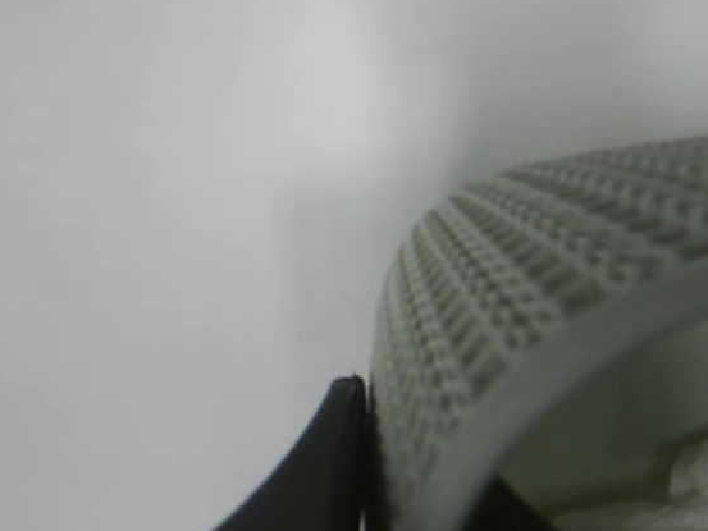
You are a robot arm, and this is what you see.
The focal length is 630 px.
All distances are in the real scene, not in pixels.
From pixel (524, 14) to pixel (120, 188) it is 6.0 in.
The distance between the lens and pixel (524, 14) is 7.6 in.
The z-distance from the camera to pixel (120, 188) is 9.2 in.
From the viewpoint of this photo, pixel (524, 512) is 3.0 in away.
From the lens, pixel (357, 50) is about 8.1 in away.
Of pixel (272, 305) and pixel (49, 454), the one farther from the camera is pixel (49, 454).
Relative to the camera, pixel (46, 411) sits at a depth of 10.5 in.
